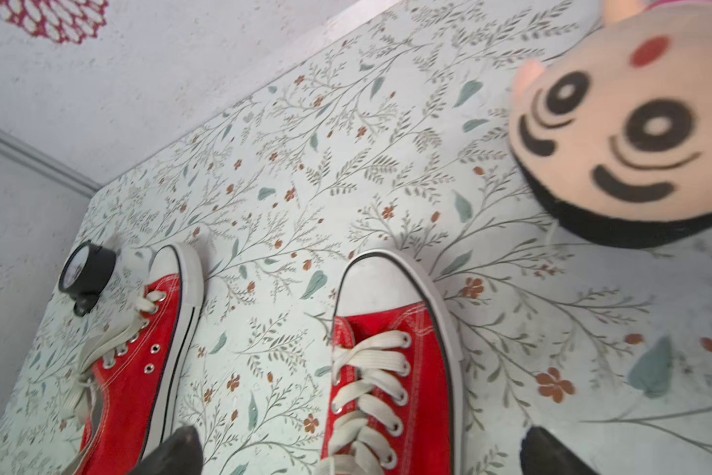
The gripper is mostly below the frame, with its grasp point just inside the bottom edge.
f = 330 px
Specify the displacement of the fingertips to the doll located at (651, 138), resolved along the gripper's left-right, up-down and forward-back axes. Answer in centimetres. 12.4 to the right, 6.7 up, 8.9 forward
